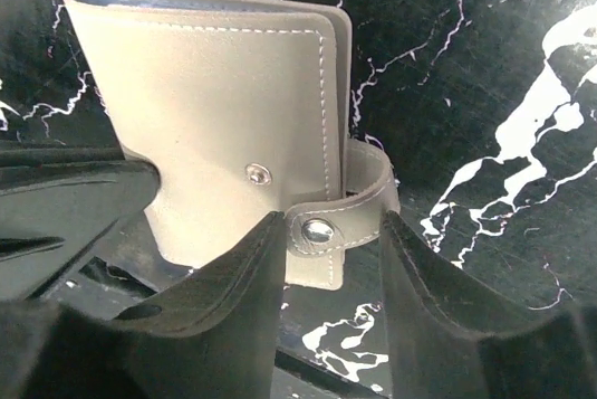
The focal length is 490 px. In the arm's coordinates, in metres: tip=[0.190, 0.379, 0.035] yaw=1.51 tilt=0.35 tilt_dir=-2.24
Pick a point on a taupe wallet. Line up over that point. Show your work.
Taupe wallet: pixel (220, 68)
Where the gripper would land: (331, 220)
Error right in the picture: about -0.029 m
Error up in the picture: about 0.048 m
Picture right, in the arm's axes = (cos(yaw), sin(yaw)) = (cos(1.51), sin(1.51)) = (0.061, 0.998)
Picture up, in the arm's axes = (-sin(yaw), cos(yaw)) = (-0.998, 0.061)
Move = error right * picture right + error up * picture up = -0.029 * (0.061, 0.998) + 0.048 * (-0.998, 0.061) = (-0.050, -0.026) m
New position = tip + move = (0.190, 0.379) + (-0.050, -0.026) = (0.140, 0.353) m
Distance to move = sqrt((-0.050)^2 + (-0.026)^2) = 0.056 m
Already lined up (within 0.02 m)? 0.056 >= 0.02, so no
